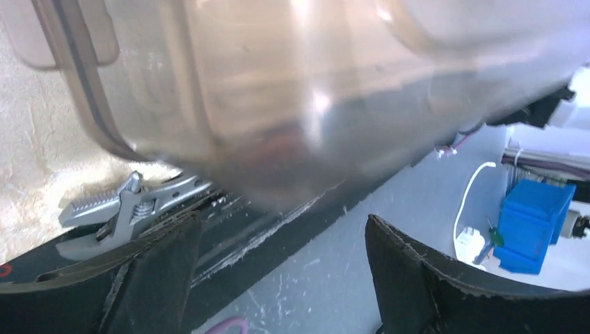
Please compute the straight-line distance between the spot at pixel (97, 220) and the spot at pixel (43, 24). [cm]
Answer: 12.4 cm
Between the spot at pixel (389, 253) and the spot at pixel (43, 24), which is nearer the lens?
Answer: the spot at pixel (389, 253)
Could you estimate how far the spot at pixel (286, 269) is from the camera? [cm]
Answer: 34.8 cm
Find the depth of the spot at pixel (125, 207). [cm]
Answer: 21.0 cm
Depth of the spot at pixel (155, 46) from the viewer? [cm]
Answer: 20.9 cm
